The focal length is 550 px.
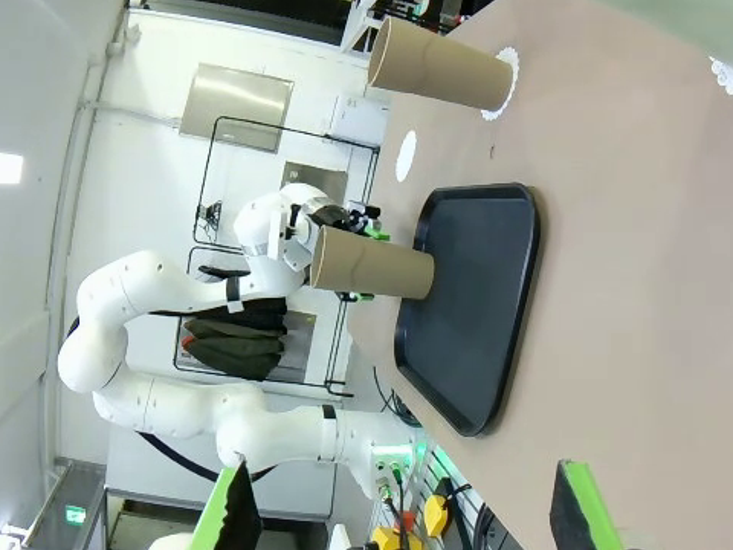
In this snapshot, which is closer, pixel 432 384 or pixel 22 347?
pixel 432 384

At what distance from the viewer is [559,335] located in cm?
44.3

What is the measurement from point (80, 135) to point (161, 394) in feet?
12.011

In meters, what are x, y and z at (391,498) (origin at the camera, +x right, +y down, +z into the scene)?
(0.046, 0.428, 0.999)

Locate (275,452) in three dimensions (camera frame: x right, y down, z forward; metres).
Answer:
(-0.172, 0.328, 0.982)

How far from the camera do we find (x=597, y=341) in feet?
1.280

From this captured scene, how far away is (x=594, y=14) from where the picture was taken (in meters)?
0.457

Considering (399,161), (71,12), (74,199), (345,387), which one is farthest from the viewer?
(345,387)

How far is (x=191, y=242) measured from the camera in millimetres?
4334

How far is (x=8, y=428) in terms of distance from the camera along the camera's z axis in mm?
3338

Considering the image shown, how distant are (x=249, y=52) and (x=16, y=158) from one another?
2065mm

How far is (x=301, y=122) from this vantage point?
171.22 inches

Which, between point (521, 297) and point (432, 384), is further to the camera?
point (432, 384)

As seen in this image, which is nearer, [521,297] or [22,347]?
[521,297]

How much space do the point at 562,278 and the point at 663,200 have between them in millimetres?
128

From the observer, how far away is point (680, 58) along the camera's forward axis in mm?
339

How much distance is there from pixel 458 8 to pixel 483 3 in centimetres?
19.5

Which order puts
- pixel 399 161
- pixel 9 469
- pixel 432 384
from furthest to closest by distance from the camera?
1. pixel 9 469
2. pixel 399 161
3. pixel 432 384

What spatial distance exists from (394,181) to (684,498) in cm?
84.4

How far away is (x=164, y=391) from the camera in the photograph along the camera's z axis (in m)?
0.997

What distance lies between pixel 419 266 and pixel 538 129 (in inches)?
10.64

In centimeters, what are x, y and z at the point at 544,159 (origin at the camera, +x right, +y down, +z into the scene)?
(17.3, -11.5, 51.5)

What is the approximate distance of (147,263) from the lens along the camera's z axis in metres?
0.946
